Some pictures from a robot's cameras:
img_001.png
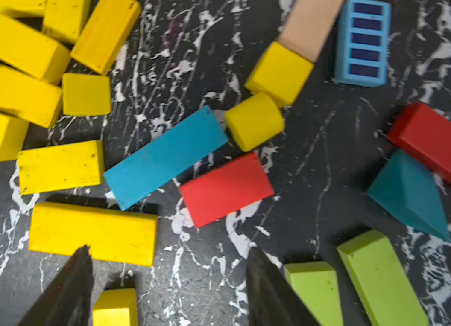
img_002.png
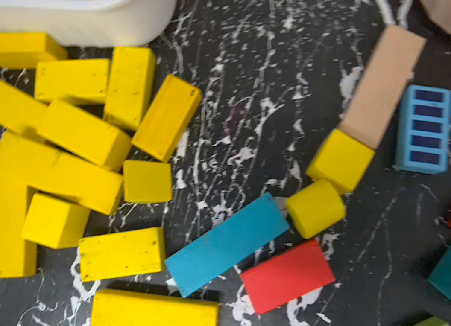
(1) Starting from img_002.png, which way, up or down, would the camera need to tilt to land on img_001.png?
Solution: Down.
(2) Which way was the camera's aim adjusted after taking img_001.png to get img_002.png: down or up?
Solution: Up.
